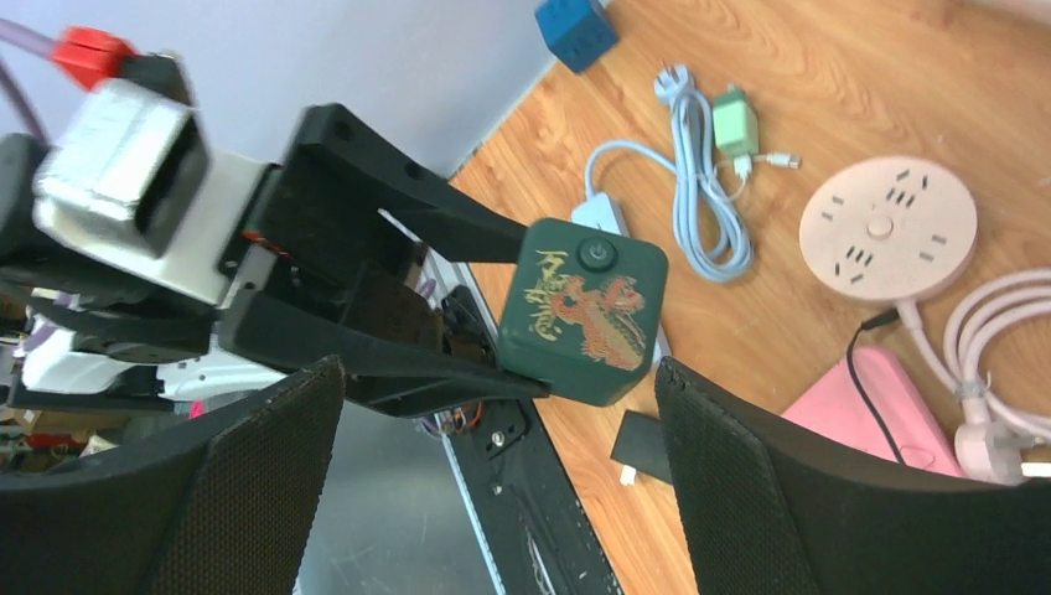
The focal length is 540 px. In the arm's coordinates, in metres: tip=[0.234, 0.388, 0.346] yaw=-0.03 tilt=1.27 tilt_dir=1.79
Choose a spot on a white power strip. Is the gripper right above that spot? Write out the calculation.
White power strip: pixel (607, 213)
Spot straight below the gripper: (600, 387)
Offset right in the image ≈ -0.120 m
Offset up in the image ≈ 0.199 m
Image right, in the arm's axes = (cos(yaw), sin(yaw)) = (cos(-0.03), sin(-0.03)) = (1.000, -0.030)
Image up, in the arm's axes = (-sin(yaw), cos(yaw)) = (0.030, 1.000)
Move = offset right × image right + offset up × image up = -0.120 × (1.000, -0.030) + 0.199 × (0.030, 1.000) = (-0.114, 0.203) m
New position = tip + move = (0.234, 0.388) + (-0.114, 0.203) = (0.120, 0.591) m
Length of the move = √((-0.114)² + 0.203²) = 0.233 m
Lined up (within 0.02 m)? 0.233 ≥ 0.02, so no
